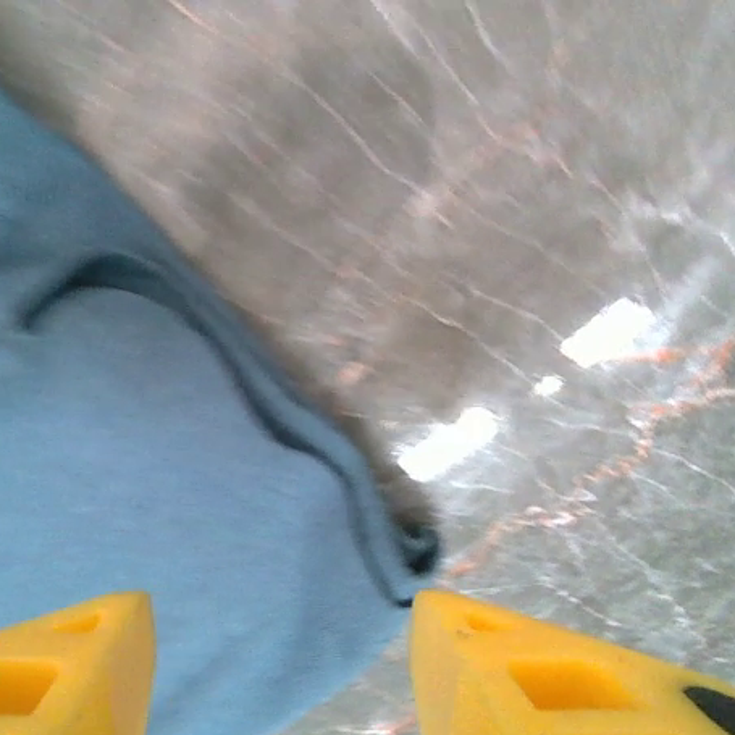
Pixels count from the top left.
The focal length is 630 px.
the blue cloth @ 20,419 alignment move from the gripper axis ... Left 56 mm, then up 7 mm.
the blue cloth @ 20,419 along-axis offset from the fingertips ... 49 mm.
